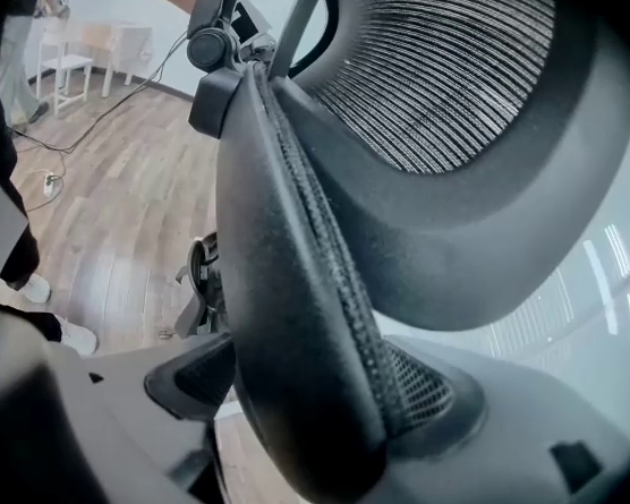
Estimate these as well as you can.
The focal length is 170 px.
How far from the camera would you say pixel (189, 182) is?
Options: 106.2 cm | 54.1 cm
106.2 cm
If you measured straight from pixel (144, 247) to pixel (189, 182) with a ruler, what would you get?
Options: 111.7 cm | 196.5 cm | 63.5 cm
63.5 cm
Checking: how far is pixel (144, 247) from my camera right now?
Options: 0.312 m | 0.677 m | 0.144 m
0.677 m
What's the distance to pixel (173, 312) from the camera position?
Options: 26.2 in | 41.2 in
26.2 in
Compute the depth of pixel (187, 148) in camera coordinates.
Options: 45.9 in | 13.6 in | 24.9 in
45.9 in
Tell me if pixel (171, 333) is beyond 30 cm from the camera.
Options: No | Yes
Yes
